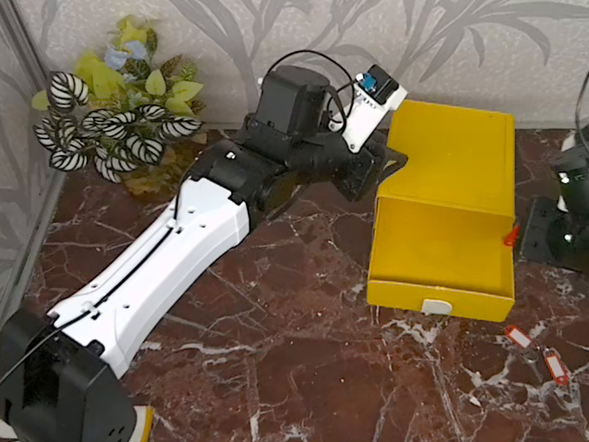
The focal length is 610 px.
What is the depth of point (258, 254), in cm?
104.6
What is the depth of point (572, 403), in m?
0.884
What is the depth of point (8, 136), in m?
1.079
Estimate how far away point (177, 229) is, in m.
0.521
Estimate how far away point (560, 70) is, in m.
1.177
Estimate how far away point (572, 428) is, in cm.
86.0
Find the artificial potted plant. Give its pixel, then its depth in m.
(127, 115), 0.874 m
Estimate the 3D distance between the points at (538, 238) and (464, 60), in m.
0.624
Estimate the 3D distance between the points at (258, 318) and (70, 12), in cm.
62.3
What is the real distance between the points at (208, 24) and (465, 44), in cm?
47.2
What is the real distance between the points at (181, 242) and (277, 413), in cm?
45.6
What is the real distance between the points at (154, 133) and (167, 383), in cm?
37.5
